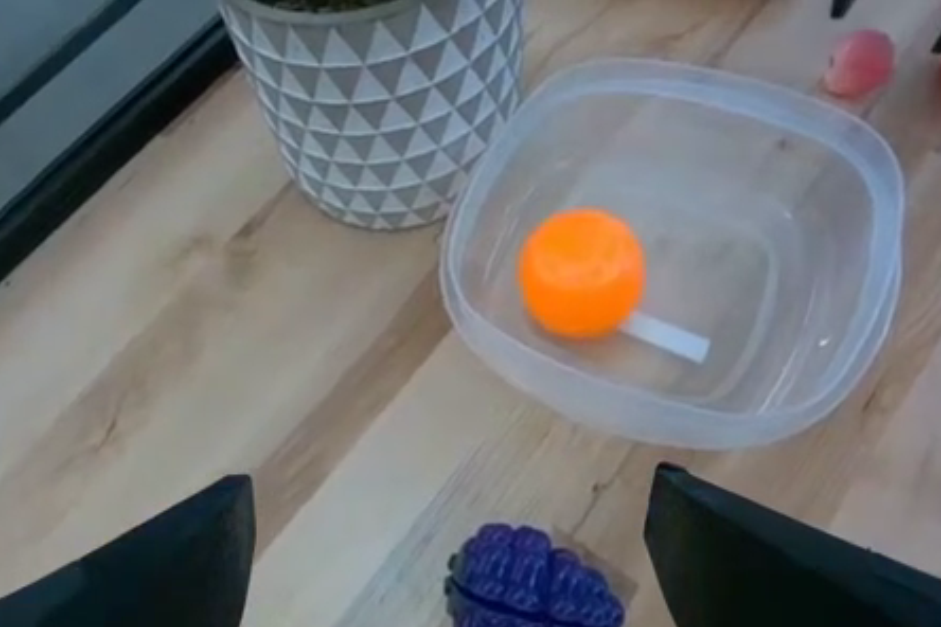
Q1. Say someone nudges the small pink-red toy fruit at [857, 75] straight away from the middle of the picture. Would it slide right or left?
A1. right

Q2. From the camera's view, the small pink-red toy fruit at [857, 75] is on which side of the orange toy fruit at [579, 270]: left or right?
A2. right

